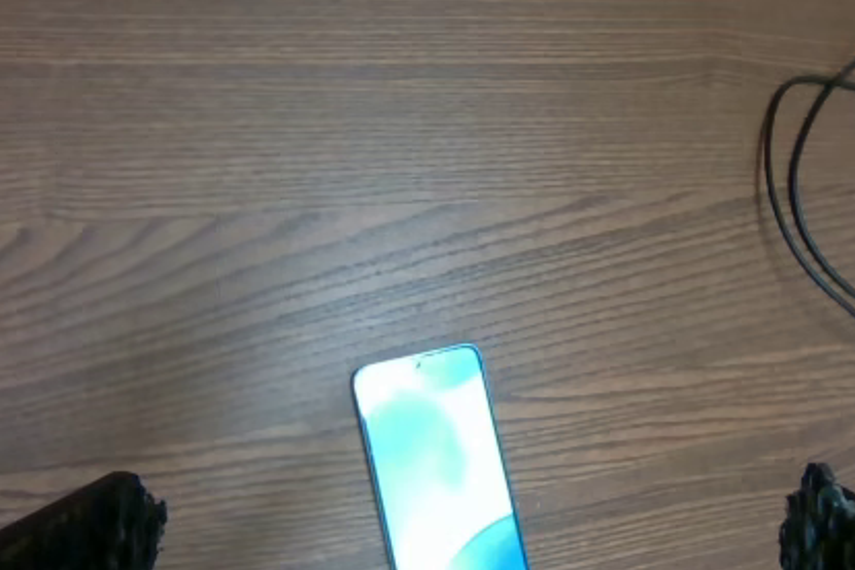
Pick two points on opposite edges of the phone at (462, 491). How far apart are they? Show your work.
Physical span ≈ 7.3 cm
Edges: (381, 510), (507, 482)
Apparent span = sqrt((507 - 381)^2 + (510 - 482)^2) = 129 px
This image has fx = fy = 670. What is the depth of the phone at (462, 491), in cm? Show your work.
Distance from the camera = focal length * physical span / apparent span = 670 * 7.3 / 129 = 37.9 cm
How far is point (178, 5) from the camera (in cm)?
38.5
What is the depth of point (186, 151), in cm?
37.2
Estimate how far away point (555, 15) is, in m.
0.462
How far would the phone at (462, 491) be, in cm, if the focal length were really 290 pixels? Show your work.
Distance from the camera = focal length * physical span / apparent span = 290 * 7.3 / 129 = 16.4 cm
